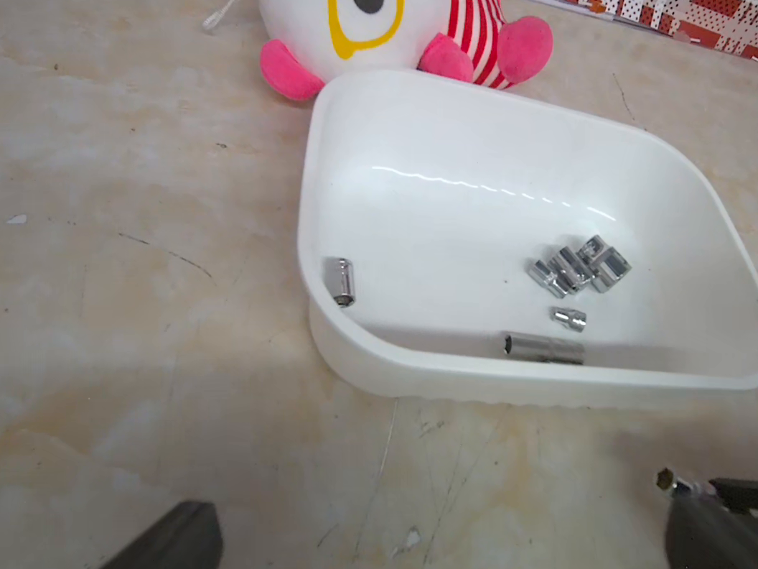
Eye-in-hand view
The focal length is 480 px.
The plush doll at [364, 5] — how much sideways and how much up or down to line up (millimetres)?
left 45 millimeters, then up 80 millimeters
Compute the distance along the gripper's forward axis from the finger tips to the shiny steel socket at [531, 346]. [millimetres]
152 millimeters
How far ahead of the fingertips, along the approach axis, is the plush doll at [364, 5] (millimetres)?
254 millimeters
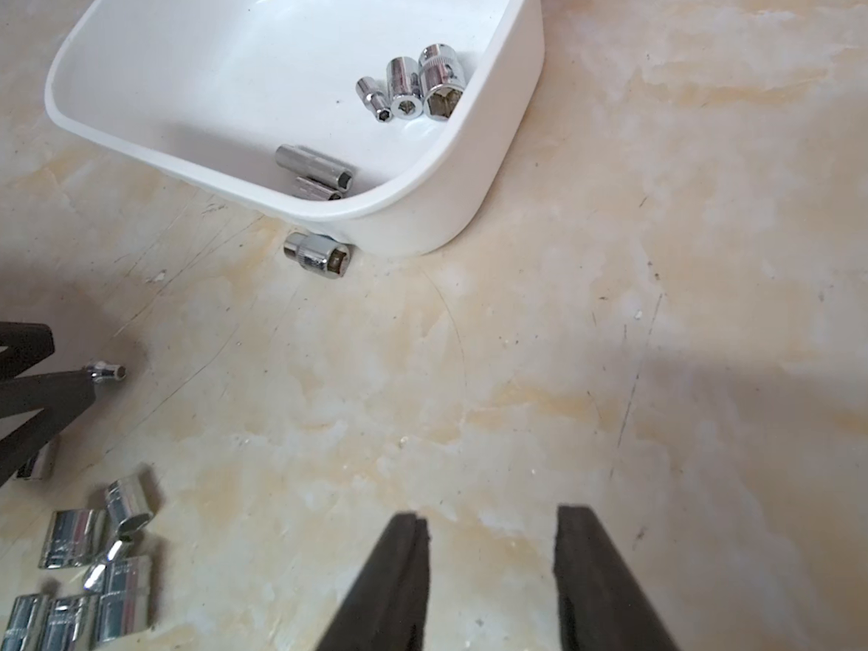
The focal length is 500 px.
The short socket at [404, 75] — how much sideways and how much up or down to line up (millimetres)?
left 43 millimeters, then up 56 millimeters
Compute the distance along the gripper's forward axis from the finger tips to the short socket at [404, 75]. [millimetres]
211 millimeters
